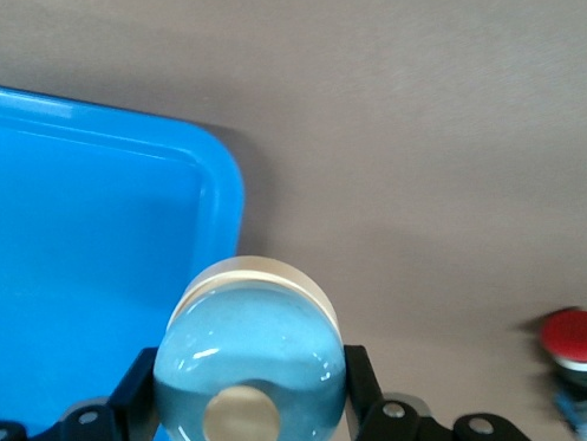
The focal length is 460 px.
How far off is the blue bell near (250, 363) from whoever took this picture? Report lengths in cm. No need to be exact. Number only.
12
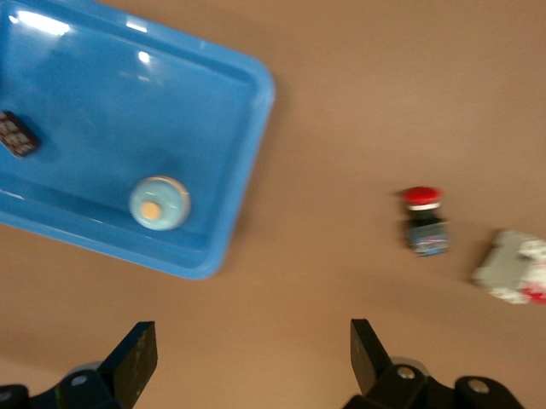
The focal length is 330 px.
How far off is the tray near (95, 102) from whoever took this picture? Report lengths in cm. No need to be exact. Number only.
38
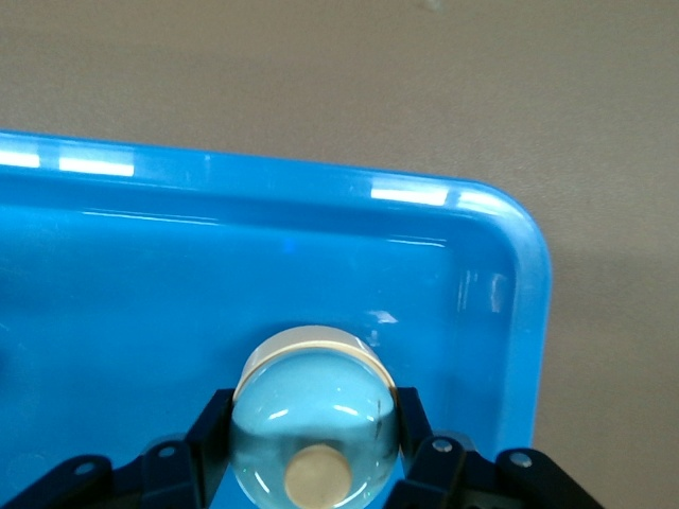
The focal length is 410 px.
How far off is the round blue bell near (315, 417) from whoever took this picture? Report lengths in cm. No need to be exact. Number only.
12
